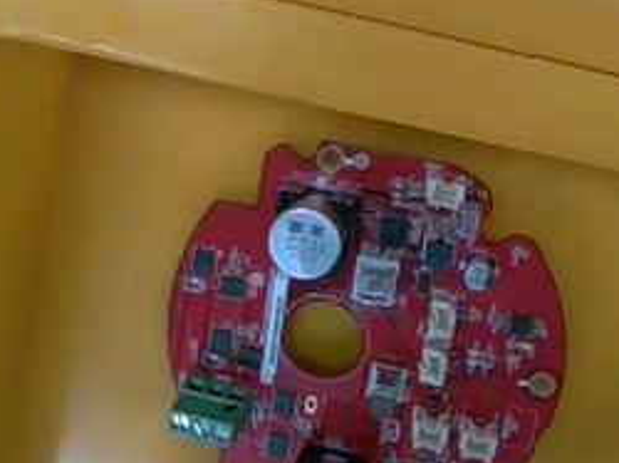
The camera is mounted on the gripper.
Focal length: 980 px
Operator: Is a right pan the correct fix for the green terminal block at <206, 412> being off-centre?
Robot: No.
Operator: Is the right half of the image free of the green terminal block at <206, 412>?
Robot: Yes.
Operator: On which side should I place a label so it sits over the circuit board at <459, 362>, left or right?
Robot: Right.
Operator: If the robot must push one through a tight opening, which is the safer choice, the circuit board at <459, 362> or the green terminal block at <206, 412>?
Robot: The green terminal block.
